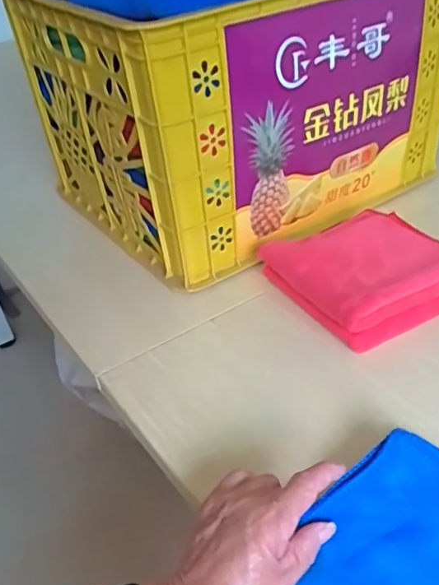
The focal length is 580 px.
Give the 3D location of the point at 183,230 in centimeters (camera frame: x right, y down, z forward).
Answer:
(-4.1, -7.0, 66.6)

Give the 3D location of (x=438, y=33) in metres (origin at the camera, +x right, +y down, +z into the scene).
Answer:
(0.291, -0.344, 0.773)

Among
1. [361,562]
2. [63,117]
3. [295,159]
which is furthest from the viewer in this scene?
[63,117]

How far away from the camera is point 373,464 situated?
1.410ft

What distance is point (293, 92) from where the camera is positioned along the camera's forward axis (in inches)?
25.91

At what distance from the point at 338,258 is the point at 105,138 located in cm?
32.6

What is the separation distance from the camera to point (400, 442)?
1.452 ft

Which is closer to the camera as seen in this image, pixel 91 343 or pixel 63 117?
pixel 91 343

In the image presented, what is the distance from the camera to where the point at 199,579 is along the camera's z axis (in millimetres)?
359

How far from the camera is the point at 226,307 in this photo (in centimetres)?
65.2

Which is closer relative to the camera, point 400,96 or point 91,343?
point 91,343

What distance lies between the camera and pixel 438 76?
816 millimetres

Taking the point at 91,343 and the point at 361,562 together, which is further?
the point at 91,343

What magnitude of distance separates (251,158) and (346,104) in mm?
148

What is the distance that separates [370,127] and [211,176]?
0.827 feet

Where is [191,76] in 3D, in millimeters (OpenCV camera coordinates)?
(-27, -212, 584)

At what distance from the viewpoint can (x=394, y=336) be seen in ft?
1.93

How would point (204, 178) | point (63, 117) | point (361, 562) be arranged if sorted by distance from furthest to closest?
1. point (63, 117)
2. point (204, 178)
3. point (361, 562)

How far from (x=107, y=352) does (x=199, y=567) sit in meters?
0.31

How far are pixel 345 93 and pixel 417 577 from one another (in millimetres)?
544

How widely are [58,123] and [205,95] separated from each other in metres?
0.32

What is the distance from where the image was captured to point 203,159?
2.061 feet

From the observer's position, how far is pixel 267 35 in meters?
0.61
